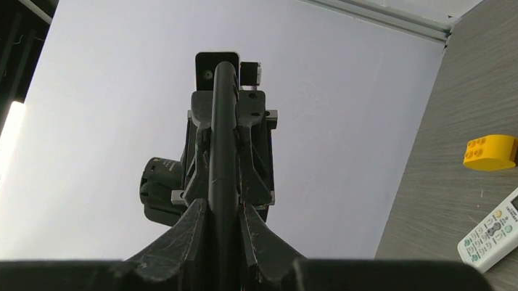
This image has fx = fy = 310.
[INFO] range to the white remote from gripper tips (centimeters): 37.0
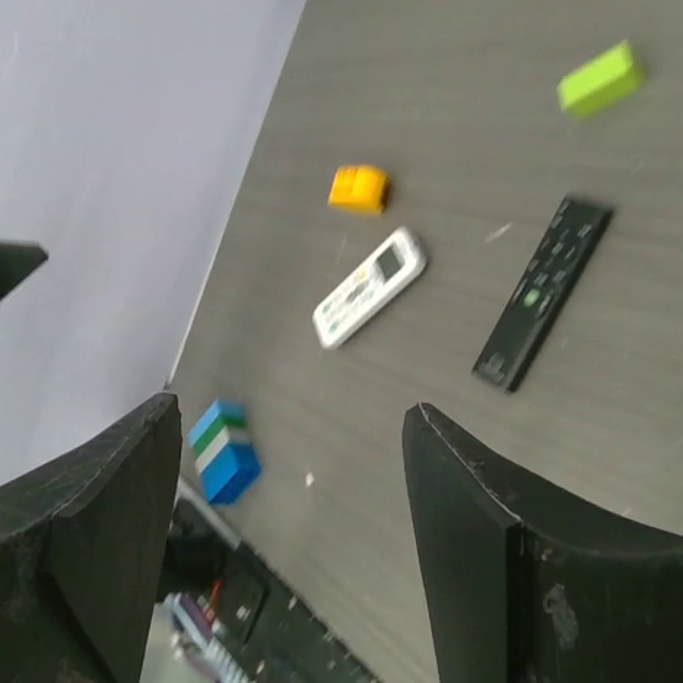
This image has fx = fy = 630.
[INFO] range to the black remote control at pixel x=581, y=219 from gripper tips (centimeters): 38.2
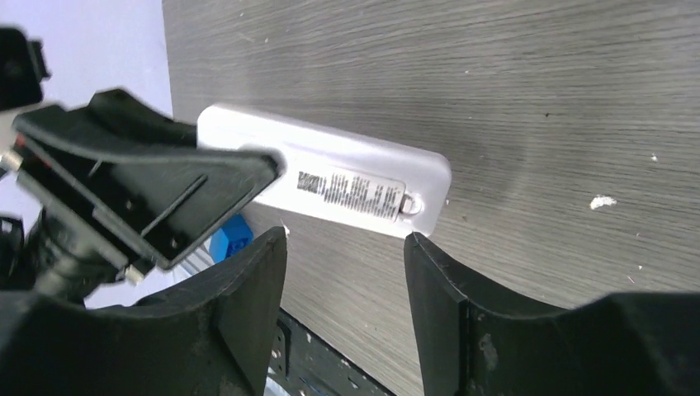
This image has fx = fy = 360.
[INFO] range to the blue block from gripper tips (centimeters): 30.2
